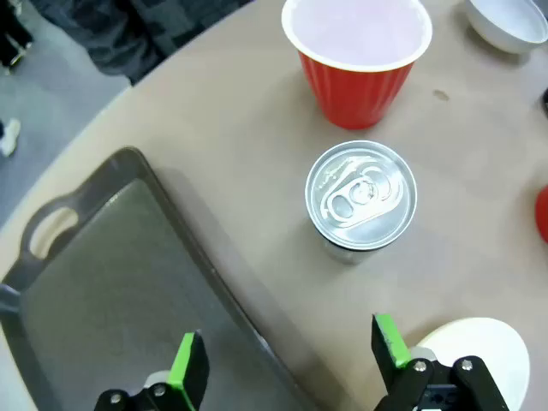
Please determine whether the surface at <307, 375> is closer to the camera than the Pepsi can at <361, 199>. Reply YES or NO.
NO
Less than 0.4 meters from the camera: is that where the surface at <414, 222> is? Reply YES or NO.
YES
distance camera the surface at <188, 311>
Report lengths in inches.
Estimated at 9.6 inches.
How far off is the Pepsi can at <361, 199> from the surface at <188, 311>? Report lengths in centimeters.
About 18.1 centimeters apart.
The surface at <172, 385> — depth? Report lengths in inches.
It's roughly 3.6 inches from the lens.
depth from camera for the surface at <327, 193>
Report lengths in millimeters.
Approximately 134 millimeters.
